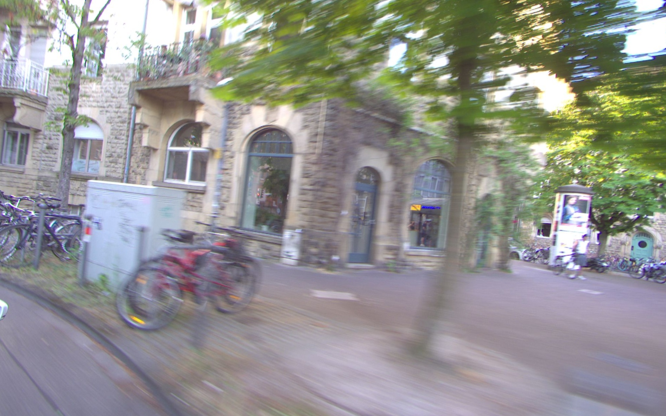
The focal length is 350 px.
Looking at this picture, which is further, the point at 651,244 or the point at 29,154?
the point at 651,244

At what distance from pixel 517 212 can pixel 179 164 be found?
1311cm

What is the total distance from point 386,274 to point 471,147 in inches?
244

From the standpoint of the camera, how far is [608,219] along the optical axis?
797 inches

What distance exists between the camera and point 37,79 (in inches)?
524

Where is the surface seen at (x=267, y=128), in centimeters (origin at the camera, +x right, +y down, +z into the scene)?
(-180, -210, 961)

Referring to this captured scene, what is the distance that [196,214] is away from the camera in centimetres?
1045

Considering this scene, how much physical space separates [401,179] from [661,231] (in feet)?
95.5

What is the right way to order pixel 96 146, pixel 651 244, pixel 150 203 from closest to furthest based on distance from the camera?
pixel 150 203
pixel 96 146
pixel 651 244

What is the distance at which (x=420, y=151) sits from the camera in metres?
10.4

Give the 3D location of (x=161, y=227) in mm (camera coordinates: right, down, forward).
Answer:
(-2378, 262, 4811)

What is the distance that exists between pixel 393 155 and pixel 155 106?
7.78 metres

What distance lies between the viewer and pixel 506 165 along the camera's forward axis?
12280 mm

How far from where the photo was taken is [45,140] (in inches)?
524

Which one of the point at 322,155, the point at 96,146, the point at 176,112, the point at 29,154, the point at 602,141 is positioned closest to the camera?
the point at 602,141

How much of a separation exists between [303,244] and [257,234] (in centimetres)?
163

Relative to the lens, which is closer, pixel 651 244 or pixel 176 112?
pixel 176 112

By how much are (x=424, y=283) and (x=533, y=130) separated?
240 inches

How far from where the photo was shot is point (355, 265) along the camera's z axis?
9352mm

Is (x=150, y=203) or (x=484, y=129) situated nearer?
(x=484, y=129)

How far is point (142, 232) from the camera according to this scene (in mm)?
4133

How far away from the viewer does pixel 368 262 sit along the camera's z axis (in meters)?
9.87

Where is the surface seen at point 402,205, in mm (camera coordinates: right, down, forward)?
(2027, -75, 10098)
